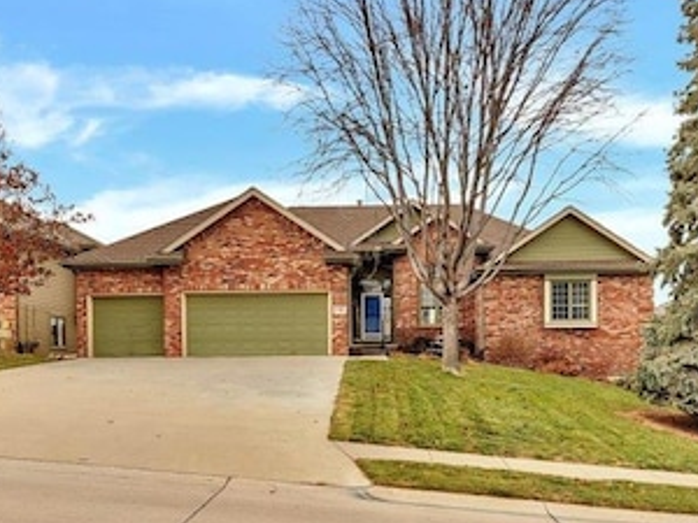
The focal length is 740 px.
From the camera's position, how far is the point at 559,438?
12.1m

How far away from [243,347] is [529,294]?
989cm

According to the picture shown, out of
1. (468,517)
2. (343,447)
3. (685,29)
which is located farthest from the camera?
(685,29)

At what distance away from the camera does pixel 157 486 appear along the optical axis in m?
7.65

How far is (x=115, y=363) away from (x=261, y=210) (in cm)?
707

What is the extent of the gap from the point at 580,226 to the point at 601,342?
13.4ft

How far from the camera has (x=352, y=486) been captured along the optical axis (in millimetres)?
8179

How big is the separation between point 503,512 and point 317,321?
660 inches

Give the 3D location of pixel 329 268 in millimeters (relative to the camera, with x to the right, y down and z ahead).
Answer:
(-646, 303, 24248)

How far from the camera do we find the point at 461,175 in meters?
19.3

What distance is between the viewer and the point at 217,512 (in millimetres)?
6666

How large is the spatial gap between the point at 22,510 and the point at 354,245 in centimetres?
2173

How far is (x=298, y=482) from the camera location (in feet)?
27.1

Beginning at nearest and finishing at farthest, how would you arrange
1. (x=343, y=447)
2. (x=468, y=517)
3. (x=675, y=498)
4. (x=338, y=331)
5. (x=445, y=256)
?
(x=468, y=517)
(x=675, y=498)
(x=343, y=447)
(x=445, y=256)
(x=338, y=331)

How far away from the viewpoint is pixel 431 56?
1926 cm

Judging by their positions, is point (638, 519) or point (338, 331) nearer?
point (638, 519)

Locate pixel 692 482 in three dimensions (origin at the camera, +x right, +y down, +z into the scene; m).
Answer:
(4.73, 3.05, 9.79)

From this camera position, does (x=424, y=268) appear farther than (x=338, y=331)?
No

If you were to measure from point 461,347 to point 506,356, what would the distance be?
193 centimetres

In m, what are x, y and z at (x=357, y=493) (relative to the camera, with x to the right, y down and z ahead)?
(0.09, 2.58, 7.87)

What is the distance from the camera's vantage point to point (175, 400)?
1356 centimetres

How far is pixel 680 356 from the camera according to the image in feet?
46.7
